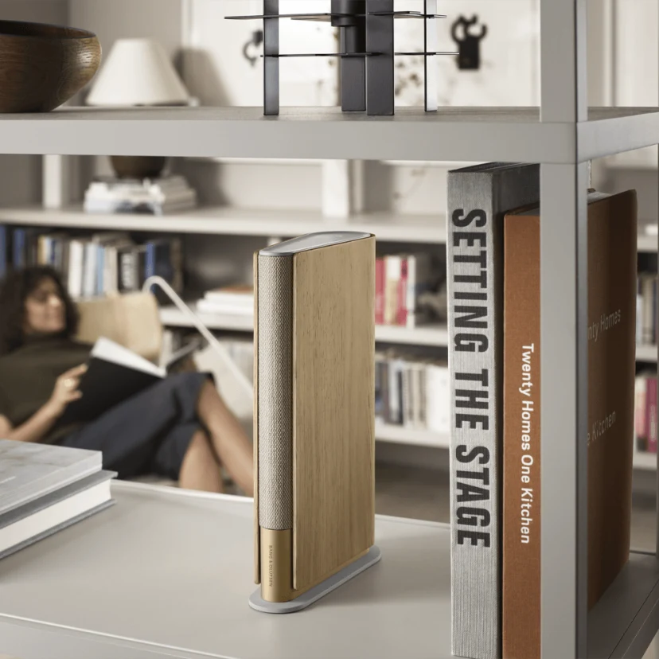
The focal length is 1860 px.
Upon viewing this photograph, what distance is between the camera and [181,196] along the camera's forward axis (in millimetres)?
7048

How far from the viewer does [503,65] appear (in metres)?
6.46

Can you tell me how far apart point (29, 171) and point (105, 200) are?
1050 millimetres

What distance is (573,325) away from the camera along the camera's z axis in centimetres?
108

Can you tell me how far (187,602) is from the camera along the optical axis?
1.49 m

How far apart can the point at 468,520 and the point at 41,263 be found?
601cm

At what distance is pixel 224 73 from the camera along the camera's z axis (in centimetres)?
725

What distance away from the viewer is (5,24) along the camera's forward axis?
167 cm

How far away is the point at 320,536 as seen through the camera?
152cm

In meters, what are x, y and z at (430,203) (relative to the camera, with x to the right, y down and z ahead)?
(0.38, -0.47, 6.95)

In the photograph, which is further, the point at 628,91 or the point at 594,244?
the point at 628,91

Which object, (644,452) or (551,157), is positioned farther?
(644,452)

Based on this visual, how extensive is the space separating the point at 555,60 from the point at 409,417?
5.25 m

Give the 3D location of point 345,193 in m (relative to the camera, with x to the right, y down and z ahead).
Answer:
(0.06, -0.49, 6.68)

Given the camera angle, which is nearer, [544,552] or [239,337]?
[544,552]

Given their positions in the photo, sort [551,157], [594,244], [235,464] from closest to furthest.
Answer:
[551,157]
[594,244]
[235,464]

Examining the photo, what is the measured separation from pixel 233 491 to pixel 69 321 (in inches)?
52.7

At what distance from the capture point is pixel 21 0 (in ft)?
24.9

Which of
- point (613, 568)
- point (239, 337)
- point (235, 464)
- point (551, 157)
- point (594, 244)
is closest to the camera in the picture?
point (551, 157)

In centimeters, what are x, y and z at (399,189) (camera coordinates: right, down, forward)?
(27, -53, 700)

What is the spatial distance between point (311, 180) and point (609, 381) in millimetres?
5888

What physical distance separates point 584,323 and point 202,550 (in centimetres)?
67

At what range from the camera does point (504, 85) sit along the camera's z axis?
6.46 meters
